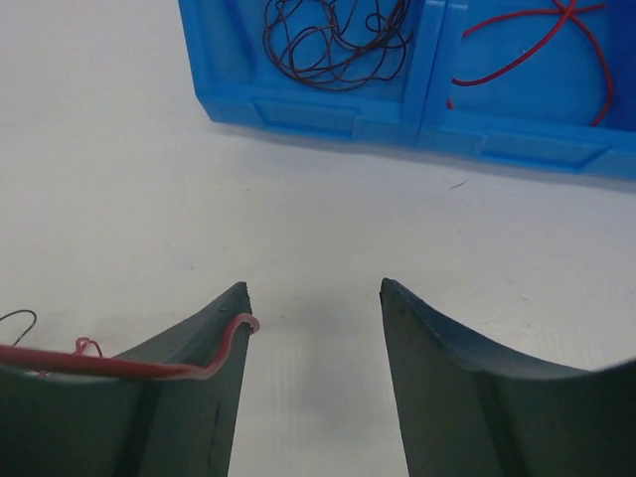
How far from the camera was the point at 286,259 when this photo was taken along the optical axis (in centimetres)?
28.2

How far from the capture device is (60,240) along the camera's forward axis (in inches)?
11.93

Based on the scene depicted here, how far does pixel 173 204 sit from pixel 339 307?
5.99 inches

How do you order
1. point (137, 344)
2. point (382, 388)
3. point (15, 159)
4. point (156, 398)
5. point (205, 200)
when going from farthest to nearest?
point (15, 159)
point (205, 200)
point (137, 344)
point (382, 388)
point (156, 398)

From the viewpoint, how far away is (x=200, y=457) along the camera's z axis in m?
0.086

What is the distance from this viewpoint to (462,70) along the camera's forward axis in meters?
0.308

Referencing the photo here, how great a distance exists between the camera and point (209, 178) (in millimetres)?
306

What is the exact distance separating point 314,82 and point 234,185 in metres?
0.106

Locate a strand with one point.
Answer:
(99, 364)

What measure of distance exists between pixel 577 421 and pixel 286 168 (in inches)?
10.86

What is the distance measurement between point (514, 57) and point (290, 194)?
21.0 centimetres

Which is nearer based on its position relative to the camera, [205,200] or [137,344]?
[137,344]

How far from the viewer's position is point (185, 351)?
0.084 metres

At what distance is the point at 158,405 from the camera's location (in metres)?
0.065

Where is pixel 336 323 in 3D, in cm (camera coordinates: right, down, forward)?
(1.2, 5.5, 26.6)

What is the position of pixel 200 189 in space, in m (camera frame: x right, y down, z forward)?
(-0.093, -0.043, 0.304)

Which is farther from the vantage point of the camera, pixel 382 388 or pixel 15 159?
pixel 15 159

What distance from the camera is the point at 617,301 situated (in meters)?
0.253
